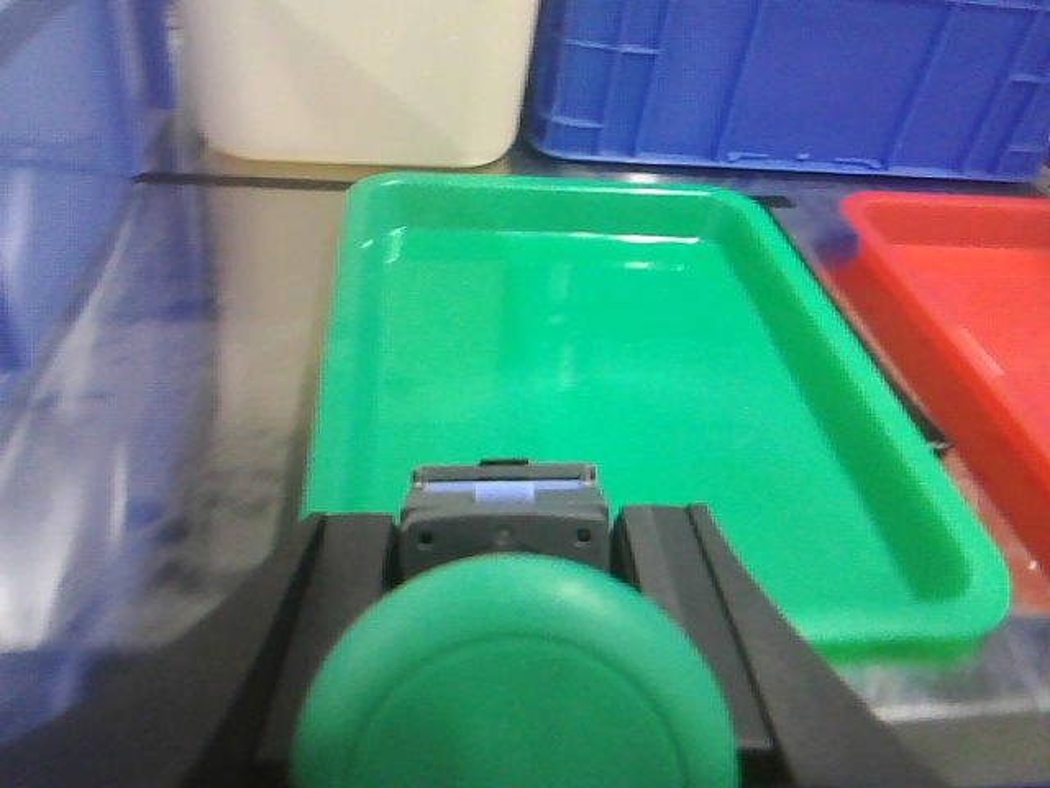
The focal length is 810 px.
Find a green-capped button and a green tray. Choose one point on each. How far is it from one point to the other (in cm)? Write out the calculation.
Green-capped button: pixel (512, 682), depth ≈ 7.2 cm
Green tray: pixel (657, 394), depth ≈ 41.0 cm
Gap in the image plane ≈ 7.7 cm
Depth gap = 41.0 − 7.2 = 33.8 cm
Total distance = √(gap in the image plane² + depth gap²) = √(7.7² + 33.8²) = 34.7 cm
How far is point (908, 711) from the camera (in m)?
0.29
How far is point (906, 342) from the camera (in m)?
0.46
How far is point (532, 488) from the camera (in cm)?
12.0
